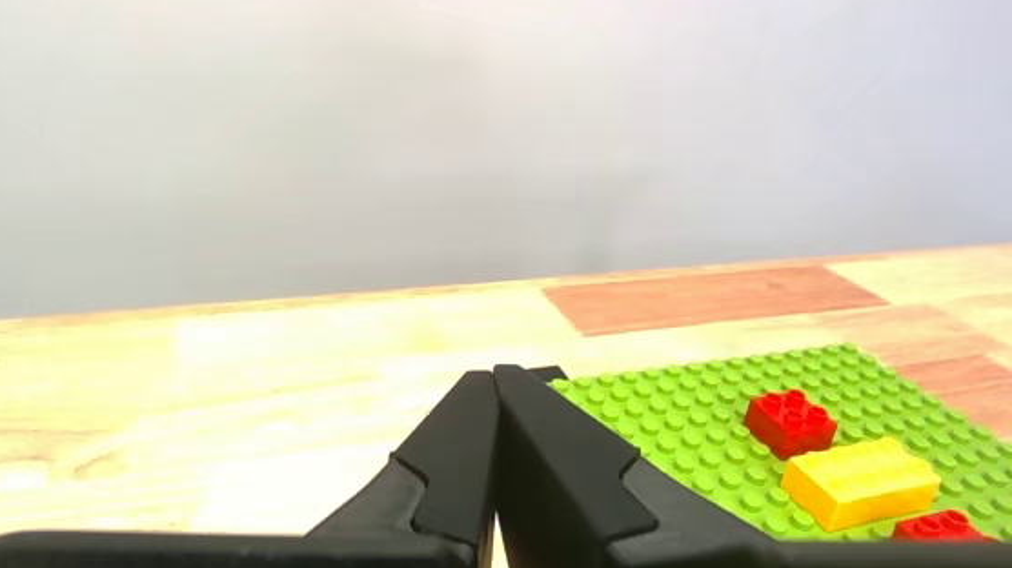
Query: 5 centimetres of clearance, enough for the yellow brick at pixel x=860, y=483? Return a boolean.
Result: True
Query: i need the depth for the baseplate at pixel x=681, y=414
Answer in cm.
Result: 41.1 centimetres.
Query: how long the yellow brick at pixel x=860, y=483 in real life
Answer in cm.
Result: 7.0 centimetres.
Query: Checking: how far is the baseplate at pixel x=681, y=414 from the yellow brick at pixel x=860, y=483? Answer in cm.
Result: 9.7 centimetres.
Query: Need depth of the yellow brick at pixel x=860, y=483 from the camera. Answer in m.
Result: 0.334 metres.
